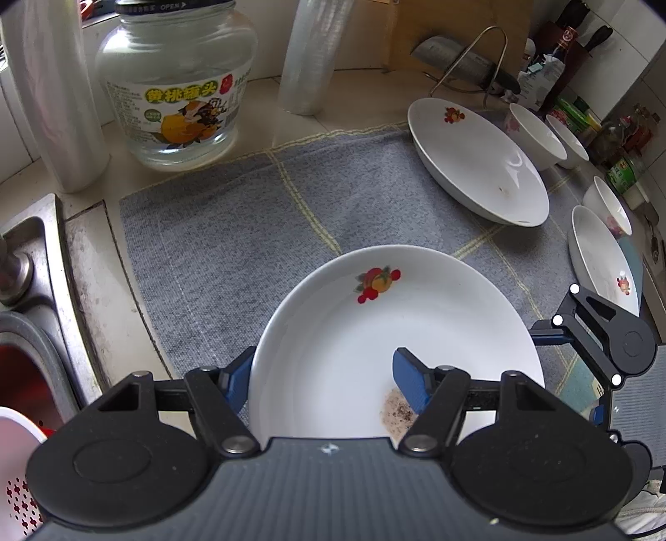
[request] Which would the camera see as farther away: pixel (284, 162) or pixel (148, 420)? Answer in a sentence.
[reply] Of pixel (284, 162) and pixel (148, 420), the more distant from the viewpoint is pixel (284, 162).
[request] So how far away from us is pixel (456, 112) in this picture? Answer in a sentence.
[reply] Seen from the camera, pixel (456, 112) lies at a depth of 30.9 centimetres.
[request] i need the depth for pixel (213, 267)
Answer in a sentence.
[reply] Relative to the camera, pixel (213, 267) sits at a depth of 17.7 centimetres.
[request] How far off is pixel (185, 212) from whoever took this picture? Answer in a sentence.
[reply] The camera is separated from pixel (185, 212) by 18.9 centimetres.
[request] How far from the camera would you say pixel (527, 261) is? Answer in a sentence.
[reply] From the viewpoint of this photo, pixel (527, 261) is 26.2 centimetres away.
